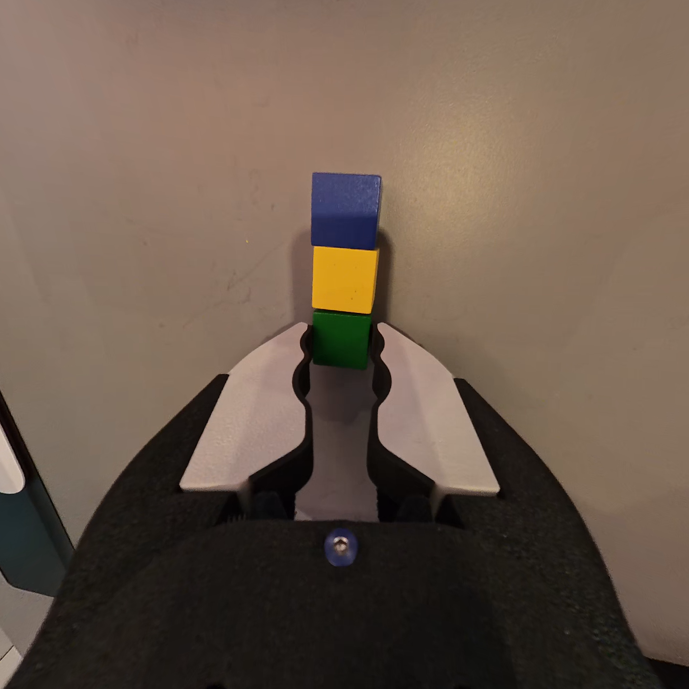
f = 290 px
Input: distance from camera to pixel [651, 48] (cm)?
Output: Close to 9.7 centimeters.
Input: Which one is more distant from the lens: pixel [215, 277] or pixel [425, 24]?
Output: Pixel [215, 277] is deeper.
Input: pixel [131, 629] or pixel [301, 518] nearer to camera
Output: The nearer one is pixel [131, 629].
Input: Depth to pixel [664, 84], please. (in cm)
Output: It's about 10.0 centimeters away.
